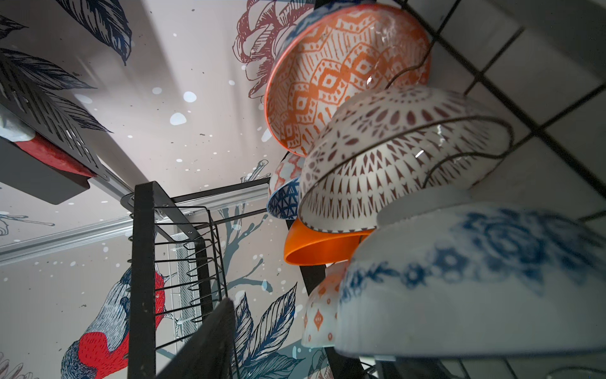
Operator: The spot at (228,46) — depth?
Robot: 34.4 cm
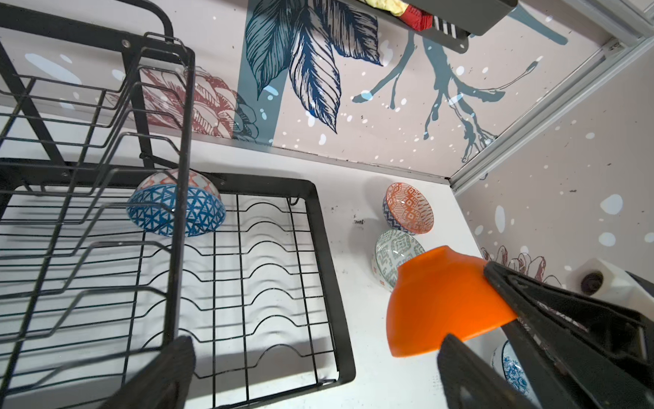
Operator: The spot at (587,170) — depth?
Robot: 52.8 cm
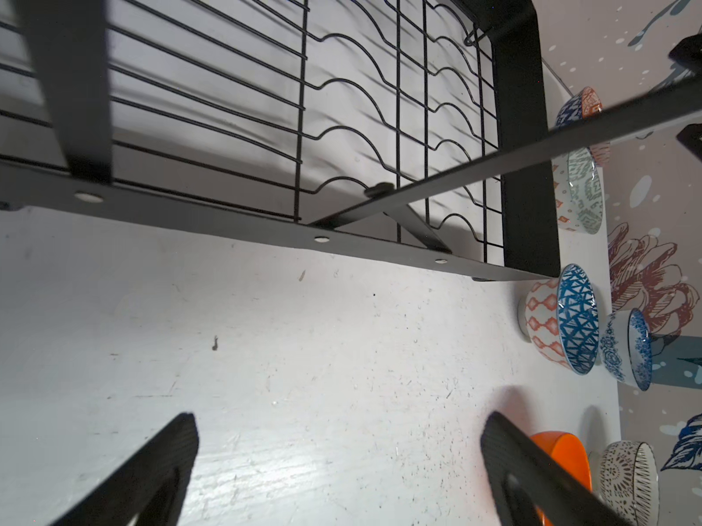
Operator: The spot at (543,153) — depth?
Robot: 7.9 cm
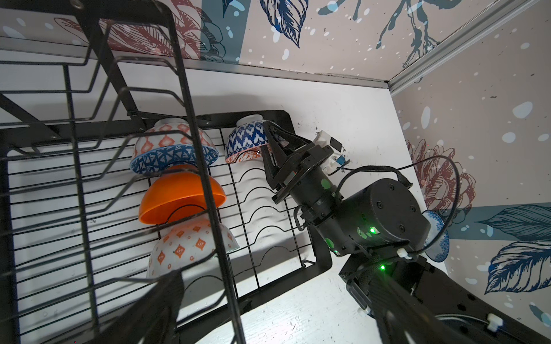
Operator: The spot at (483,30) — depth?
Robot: 48.9 cm
